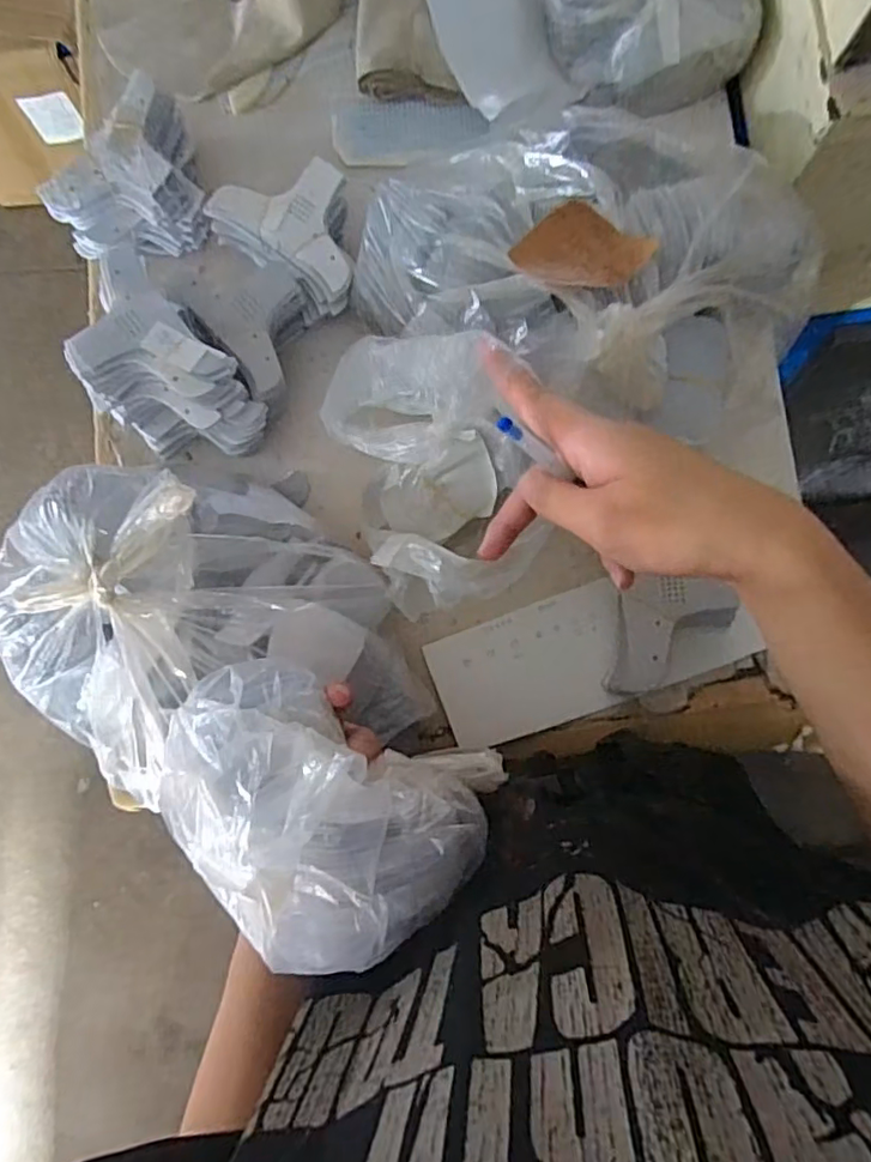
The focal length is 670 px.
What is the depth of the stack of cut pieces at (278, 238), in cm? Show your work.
Endpoints: (314, 158), (314, 320)
Real size ≈ 14.3 cm
Size in pixels = 320 − 158 = 162 px
Distance = focal length × real size ÷ size in pixels = 670 × 14.3 ÷ 162 = 59.1 cm
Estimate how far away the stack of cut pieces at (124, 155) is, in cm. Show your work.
Endpoints: (138, 72), (138, 249)
Real size ≈ 15.8 cm
Size in pixels = 249 − 72 = 177 px
Distance = focal length × real size ÷ size in pixels = 670 × 15.8 ÷ 177 = 59.8 cm
